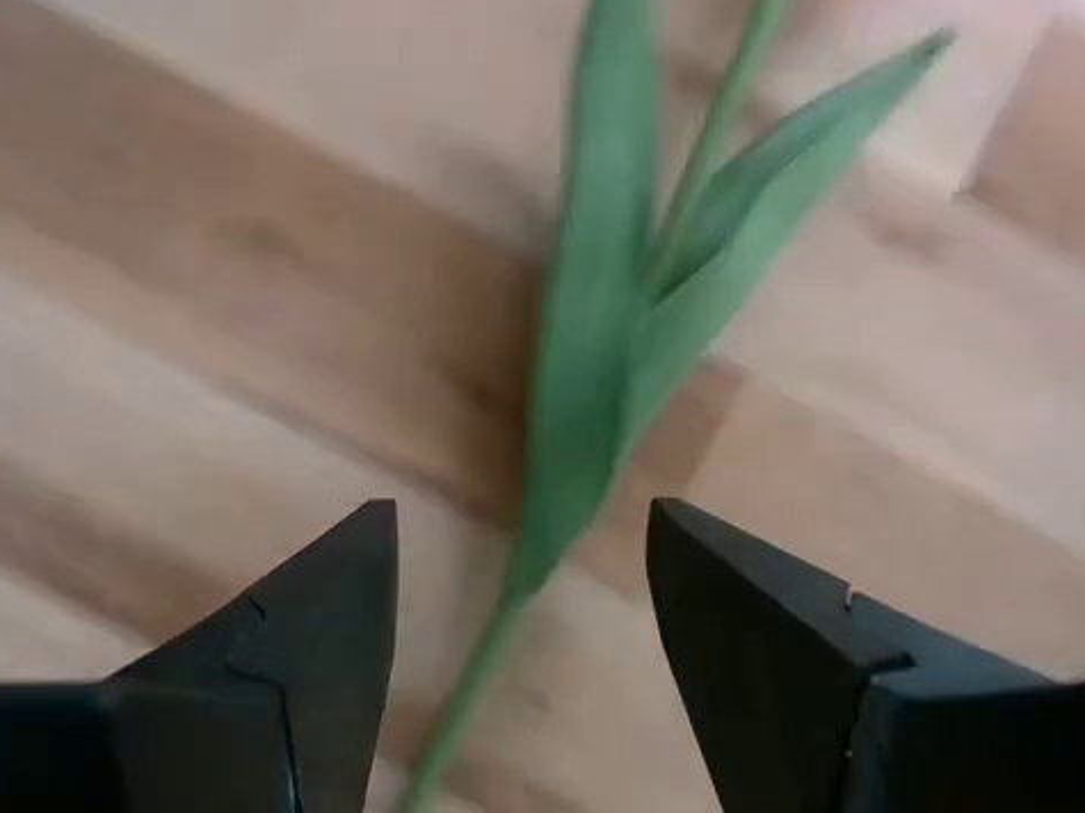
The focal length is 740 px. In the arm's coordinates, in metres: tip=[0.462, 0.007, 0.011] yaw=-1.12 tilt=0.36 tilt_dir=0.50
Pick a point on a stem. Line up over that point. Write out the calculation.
Stem: at (485, 642)
Where the gripper would land: (531, 518)
Gap right in the image ≈ -0.007 m
Gap up in the image ≈ -0.022 m
Image right, in the arm's axes = (cos(yaw), sin(yaw)) = (cos(-1.12), sin(-1.12)) = (0.436, -0.900)
Image up, in the arm's axes = (-sin(yaw), cos(yaw)) = (0.900, 0.436)
Move = gap right * image right + gap up * image up = -0.007 * (0.436, -0.900) + (-0.022) * (0.900, 0.436) = (-0.023, -0.003) m
New position = tip + move = (0.462, 0.007) + (-0.023, -0.003) = (0.439, 0.004) m
Distance to move = sqrt((-0.023)^2 + (-0.003)^2) = 0.023 m
Lined up to begin with (within 0.02 m)? 0.023 >= 0.02, so no
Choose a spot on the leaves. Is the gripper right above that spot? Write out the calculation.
Leaves: at (636, 311)
Where the gripper would land: (531, 518)
Gap right in the image ≈ 0.016 m
Gap up in the image ≈ 0.032 m
Image right, in the arm's axes = (cos(yaw), sin(yaw)) = (cos(-1.12), sin(-1.12)) = (0.436, -0.900)
Image up, in the arm's axes = (-sin(yaw), cos(yaw)) = (0.900, 0.436)
Move = gap right * image right + gap up * image up = 0.016 * (0.436, -0.900) + 0.032 * (0.900, 0.436) = (0.036, 0.000) m
New position = tip + move = (0.462, 0.007) + (0.036, 0.000) = (0.498, 0.007) m
Distance to move = sqrt(0.036^2 + 0.000^2) = 0.036 m
Lined up (within 0.02 m)? 0.036 >= 0.02, so no
